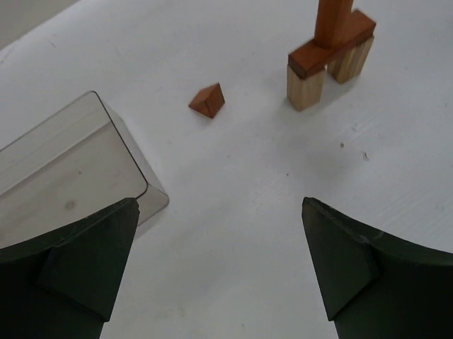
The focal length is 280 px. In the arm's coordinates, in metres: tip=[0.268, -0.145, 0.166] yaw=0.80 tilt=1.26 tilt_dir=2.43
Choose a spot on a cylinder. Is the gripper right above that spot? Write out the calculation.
Cylinder: pixel (334, 12)
Going straight down, the gripper lands at: (254, 240)
Gap right in the image ≈ 0.092 m
Gap up in the image ≈ 0.175 m
Image right, in the arm's axes = (cos(yaw), sin(yaw)) = (cos(0.80), sin(0.80)) = (0.697, 0.717)
Image up, in the arm's axes = (-sin(yaw), cos(yaw)) = (-0.717, 0.697)
Move = gap right × image right + gap up × image up = 0.092 × (0.697, 0.717) + 0.175 × (-0.717, 0.697) = (-0.061, 0.188) m
Target = tip + move = (0.268, -0.145) + (-0.061, 0.188) = (0.207, 0.043) m
Length of the move = √((-0.061)² + 0.188²) = 0.198 m
Lined up (within 0.02 m)? 0.198 ≥ 0.02, so no
